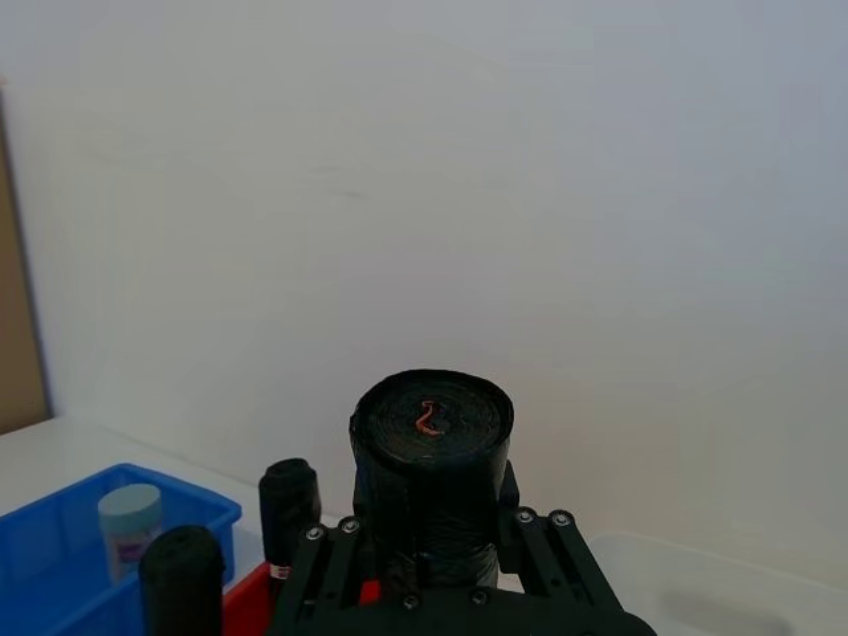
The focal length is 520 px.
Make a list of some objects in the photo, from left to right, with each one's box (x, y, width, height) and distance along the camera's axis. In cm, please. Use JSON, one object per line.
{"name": "blue plastic bin", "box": [0, 464, 241, 172], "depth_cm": 47.4}
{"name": "white plastic container", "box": [98, 484, 64, 99], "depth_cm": 44.1}

